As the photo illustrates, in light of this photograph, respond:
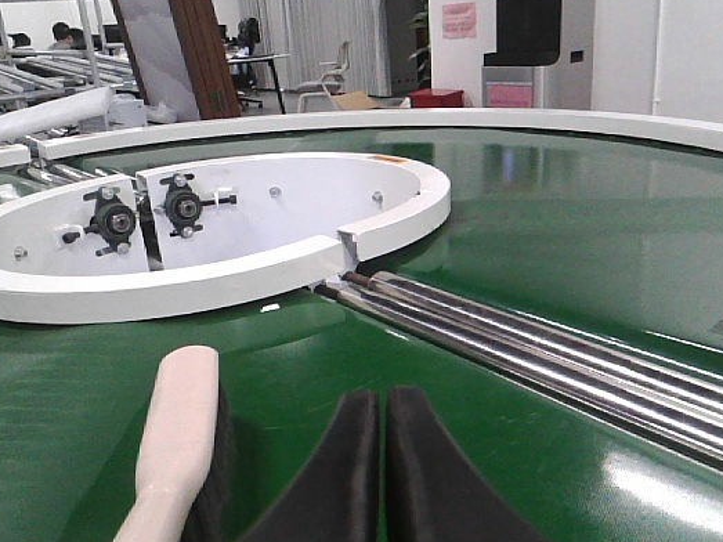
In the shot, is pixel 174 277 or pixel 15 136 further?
pixel 15 136

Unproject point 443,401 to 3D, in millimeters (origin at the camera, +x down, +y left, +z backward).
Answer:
(91, -57, -472)

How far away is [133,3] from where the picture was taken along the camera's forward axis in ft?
7.019

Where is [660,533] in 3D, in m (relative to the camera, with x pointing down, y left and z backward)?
(0.132, -0.150, -0.342)

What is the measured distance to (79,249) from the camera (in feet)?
3.320

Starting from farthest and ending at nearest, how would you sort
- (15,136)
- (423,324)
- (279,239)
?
(15,136)
(279,239)
(423,324)

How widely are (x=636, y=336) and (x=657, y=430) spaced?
5.36 inches

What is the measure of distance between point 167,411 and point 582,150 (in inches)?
40.95

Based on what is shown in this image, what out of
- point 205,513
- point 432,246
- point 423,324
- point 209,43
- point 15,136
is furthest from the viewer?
point 209,43

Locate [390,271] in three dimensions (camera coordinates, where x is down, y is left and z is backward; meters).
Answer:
(0.001, -0.032, -0.727)

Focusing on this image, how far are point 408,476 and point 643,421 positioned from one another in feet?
1.298

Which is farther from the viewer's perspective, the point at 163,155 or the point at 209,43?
the point at 209,43

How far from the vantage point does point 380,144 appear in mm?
1452

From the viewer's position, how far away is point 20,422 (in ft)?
1.617

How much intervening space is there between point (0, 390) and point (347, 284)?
31.8 cm

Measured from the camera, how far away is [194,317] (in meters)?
0.637

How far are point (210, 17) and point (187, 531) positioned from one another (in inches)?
75.11

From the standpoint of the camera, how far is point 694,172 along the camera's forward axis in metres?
1.030

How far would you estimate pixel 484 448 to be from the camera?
419mm

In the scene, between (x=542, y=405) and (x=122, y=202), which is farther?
(x=122, y=202)

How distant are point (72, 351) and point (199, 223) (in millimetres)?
579

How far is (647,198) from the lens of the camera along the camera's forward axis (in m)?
0.913

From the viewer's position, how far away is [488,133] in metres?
1.477
